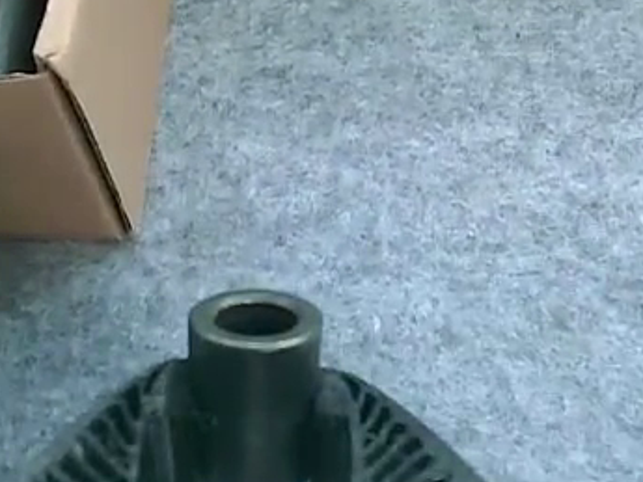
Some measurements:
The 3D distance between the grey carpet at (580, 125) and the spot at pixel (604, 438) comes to 8.4cm.
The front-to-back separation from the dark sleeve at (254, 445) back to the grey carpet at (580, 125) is 9.9cm.
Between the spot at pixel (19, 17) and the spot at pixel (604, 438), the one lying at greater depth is the spot at pixel (19, 17).
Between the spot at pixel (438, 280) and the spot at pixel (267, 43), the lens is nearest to the spot at pixel (438, 280).
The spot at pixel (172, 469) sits 12.0cm from the camera.
